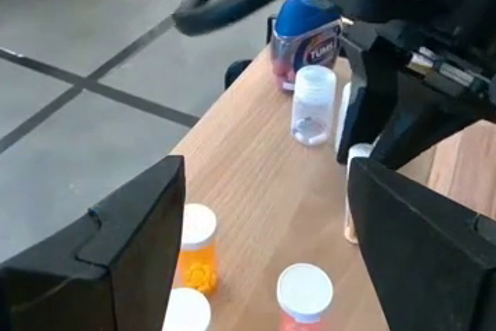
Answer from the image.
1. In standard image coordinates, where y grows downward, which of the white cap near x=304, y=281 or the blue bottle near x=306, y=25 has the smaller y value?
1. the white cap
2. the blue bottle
2
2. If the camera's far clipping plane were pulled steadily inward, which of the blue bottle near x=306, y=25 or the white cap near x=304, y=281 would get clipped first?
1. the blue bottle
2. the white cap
1
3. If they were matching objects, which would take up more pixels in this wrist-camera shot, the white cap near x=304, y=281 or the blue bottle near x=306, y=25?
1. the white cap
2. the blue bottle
1
